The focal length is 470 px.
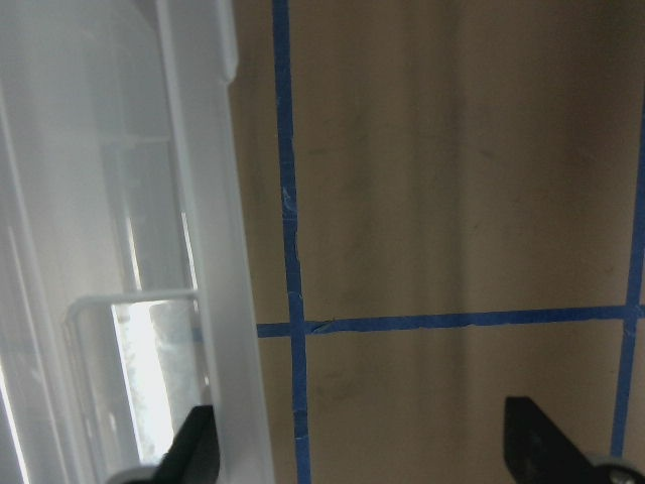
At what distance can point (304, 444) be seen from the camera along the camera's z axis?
34.2cm

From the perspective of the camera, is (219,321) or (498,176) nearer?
(219,321)

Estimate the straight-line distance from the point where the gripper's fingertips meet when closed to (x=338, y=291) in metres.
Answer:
0.161

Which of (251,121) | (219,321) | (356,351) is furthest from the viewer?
(356,351)

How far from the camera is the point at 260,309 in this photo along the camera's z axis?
32.0 centimetres

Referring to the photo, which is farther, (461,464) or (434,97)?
(461,464)

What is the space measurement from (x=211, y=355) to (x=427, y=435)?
0.233 metres

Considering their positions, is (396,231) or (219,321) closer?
(219,321)

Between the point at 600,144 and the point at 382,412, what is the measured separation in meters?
0.235

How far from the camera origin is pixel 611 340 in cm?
33.3

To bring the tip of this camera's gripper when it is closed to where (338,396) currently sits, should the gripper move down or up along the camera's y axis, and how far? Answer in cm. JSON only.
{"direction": "down", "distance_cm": 5.3}

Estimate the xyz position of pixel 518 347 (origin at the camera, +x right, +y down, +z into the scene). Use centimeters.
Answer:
(13.7, 7.5, 33.2)

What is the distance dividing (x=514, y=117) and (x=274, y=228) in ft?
0.557

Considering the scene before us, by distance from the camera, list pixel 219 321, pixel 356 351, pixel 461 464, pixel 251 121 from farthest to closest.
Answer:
pixel 461 464
pixel 356 351
pixel 251 121
pixel 219 321

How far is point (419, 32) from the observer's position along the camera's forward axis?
0.287 meters

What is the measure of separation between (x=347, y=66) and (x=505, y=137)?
11.1 centimetres

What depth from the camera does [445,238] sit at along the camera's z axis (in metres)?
0.314

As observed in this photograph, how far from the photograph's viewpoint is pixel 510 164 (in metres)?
0.305

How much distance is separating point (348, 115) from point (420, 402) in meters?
0.208

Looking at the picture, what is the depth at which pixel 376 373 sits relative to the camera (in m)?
0.333

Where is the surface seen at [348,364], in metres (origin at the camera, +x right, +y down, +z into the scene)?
(0.017, 0.086, 0.330)

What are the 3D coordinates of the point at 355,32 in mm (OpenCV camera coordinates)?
(19, -128, 286)

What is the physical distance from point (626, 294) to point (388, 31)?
0.242m

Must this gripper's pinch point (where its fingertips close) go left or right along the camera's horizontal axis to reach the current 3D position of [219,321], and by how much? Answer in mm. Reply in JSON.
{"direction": "left", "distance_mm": 50}

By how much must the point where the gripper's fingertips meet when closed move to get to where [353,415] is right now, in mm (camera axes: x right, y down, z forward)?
(9, 68, 179)

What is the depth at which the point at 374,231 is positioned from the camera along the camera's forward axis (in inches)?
12.26

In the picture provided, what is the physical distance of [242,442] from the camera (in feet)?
0.510
